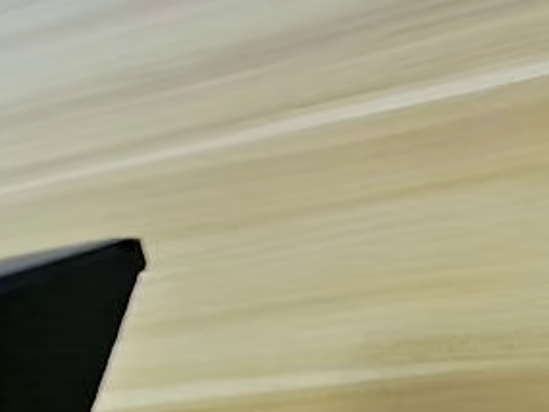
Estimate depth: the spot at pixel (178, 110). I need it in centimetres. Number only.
31

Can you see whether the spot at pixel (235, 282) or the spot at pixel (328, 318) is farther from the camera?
spot at pixel (235, 282)

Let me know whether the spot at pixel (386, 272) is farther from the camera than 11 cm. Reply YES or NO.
YES

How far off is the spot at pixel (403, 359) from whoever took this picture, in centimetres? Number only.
14

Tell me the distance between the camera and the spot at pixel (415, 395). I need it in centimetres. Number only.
14

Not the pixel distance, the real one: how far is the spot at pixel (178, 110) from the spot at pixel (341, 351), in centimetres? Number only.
19

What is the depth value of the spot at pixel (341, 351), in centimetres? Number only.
15

